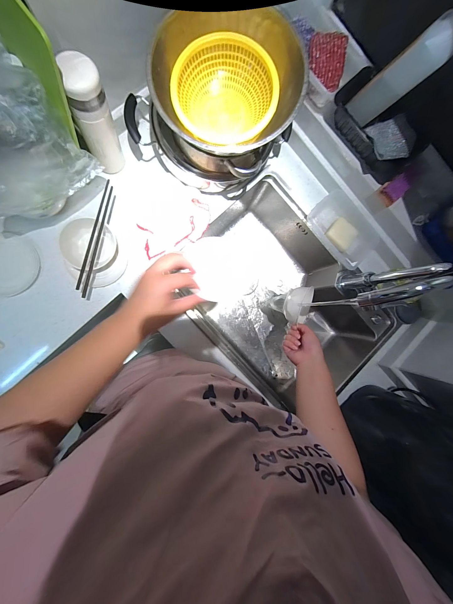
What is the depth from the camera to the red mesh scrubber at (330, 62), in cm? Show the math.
Edge pixels: (337, 32), (328, 92)
Real size across the view ~ 13.4 cm
Apparent size = sqrt((337 - 328)**2 + (92 - 32)**2) = 61 px
Focal length ~ 240 px
Distance = focal length * real size / apparent size = 240 * 13.4 / 61 = 52.7 cm
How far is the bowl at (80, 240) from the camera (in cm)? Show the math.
Edge pixels: (58, 244), (117, 244)
Real size across the view ~ 13.0 cm
Apparent size = 117 - 58 = 59 px
Distance = focal length * real size / apparent size = 240 * 13.0 / 59 = 52.9 cm
